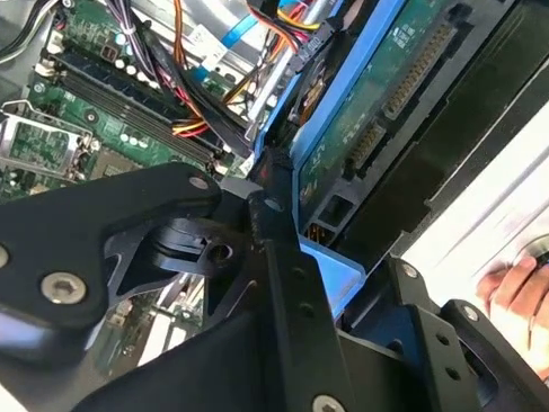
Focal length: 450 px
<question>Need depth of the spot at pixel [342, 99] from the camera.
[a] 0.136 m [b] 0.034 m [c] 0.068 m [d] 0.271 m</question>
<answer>[a] 0.136 m</answer>
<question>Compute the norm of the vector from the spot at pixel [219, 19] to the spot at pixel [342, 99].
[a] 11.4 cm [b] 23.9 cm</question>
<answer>[b] 23.9 cm</answer>
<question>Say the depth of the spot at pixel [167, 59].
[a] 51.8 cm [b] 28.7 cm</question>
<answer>[b] 28.7 cm</answer>
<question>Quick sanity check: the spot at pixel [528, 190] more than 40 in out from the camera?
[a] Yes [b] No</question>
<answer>[b] No</answer>
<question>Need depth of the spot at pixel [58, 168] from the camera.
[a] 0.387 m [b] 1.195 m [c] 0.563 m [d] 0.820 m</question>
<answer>[a] 0.387 m</answer>
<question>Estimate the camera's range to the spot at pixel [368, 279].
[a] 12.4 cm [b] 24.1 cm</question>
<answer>[a] 12.4 cm</answer>
